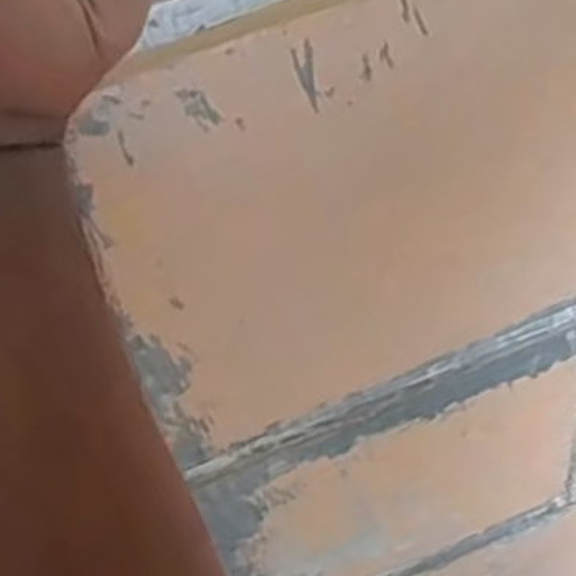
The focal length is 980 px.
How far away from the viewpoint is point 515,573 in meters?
1.116

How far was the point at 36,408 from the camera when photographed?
0.938 feet

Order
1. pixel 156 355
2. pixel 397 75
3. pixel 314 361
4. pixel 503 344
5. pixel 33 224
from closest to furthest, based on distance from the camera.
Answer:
pixel 33 224 < pixel 397 75 < pixel 156 355 < pixel 314 361 < pixel 503 344

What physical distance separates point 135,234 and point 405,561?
55.2 centimetres

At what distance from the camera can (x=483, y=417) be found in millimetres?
790

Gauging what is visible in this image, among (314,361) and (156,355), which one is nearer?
(156,355)

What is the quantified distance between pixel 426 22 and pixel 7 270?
21.0 centimetres

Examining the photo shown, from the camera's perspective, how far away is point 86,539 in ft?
0.870

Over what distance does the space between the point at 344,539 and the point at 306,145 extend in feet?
1.544

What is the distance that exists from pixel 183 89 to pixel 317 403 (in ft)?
0.909

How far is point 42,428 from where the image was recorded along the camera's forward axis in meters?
0.283

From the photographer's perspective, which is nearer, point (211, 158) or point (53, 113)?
point (53, 113)

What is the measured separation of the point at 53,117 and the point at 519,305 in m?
0.377

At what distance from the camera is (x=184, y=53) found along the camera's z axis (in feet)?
1.275

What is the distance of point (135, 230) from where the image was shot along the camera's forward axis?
444mm

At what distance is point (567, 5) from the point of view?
16.95 inches

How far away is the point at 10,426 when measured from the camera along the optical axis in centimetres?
28.4

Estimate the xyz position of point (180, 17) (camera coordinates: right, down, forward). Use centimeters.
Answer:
(-4.1, -10.5, 38.8)

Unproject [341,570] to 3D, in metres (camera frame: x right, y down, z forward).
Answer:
(0.047, 0.249, 0.859)

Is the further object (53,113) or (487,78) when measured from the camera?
(487,78)

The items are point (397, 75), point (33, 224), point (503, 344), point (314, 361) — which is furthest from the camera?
point (503, 344)

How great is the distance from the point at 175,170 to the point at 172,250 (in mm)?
48

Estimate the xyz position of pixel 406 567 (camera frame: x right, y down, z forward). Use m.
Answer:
(0.112, 0.264, 0.914)
